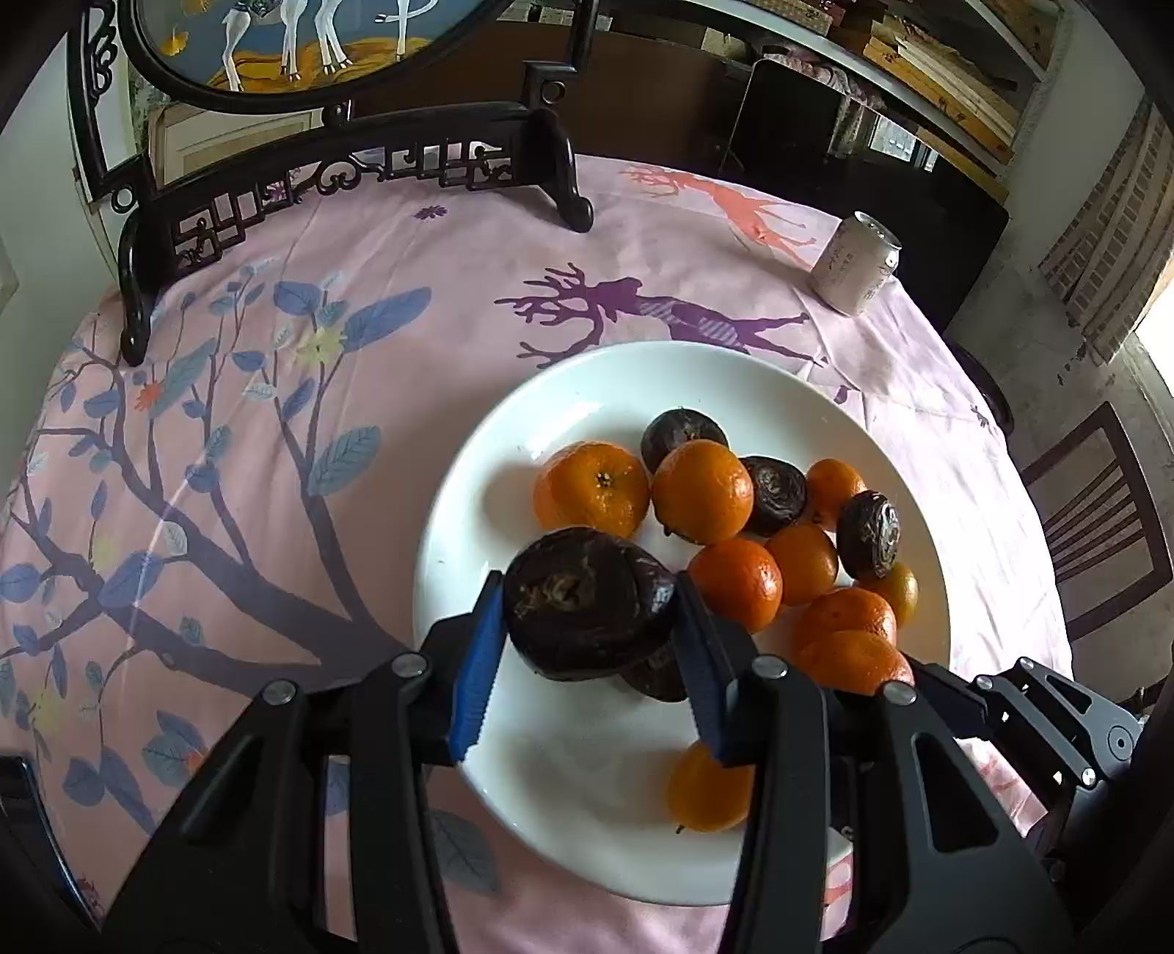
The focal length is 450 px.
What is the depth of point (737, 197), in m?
0.45
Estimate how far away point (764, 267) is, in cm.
36.2
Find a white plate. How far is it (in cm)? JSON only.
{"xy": [572, 763], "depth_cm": 13.7}
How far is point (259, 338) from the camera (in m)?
0.22
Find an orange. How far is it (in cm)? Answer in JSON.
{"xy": [593, 485], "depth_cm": 16.3}
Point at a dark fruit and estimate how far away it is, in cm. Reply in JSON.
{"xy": [588, 601], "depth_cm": 10.7}
